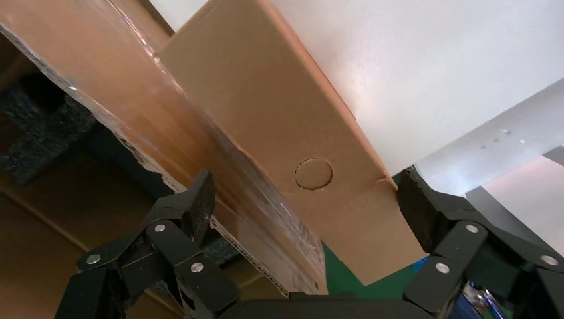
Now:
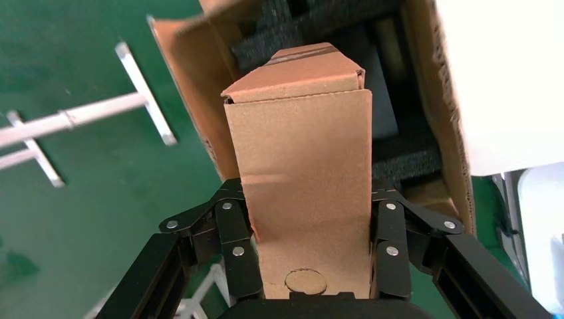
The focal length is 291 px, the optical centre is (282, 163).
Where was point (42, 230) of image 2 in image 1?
out of view
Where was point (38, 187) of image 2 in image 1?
out of view
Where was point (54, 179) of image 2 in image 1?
out of view
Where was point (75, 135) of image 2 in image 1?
out of view
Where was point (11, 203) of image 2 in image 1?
out of view
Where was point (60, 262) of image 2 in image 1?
out of view
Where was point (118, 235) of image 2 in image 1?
out of view
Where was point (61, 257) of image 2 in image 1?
out of view
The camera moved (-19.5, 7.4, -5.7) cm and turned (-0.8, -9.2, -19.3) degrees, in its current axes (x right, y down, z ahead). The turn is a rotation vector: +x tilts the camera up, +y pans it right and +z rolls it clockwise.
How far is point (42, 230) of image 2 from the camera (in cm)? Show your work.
Match in image 1: out of view, so can't triangulate
Depth: about 201.6 cm
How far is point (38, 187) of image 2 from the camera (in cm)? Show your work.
Match in image 1: out of view, so can't triangulate
Depth: about 179.6 cm
